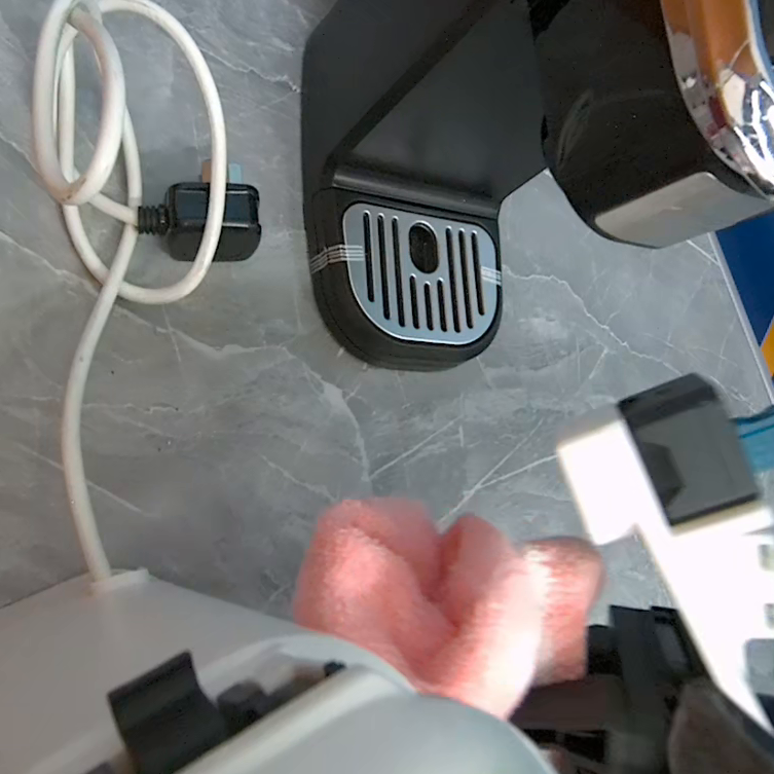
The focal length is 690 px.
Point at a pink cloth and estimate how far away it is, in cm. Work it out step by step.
Location: (465, 606)
Edges: (301, 573), (585, 638)
Apparent size = sqrt((585 - 301)**2 + (638 - 573)**2) = 291 px
Physical size ~ 9.0 cm
Distance from the camera = focal length * physical size / apparent size = 690 * 9.0 / 291 = 21.3 cm
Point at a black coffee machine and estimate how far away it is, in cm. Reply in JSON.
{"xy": [622, 11], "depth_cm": 22.4}
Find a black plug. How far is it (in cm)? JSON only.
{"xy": [170, 221], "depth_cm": 31.6}
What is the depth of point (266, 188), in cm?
37.3
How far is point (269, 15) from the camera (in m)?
0.403
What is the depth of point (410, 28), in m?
0.306
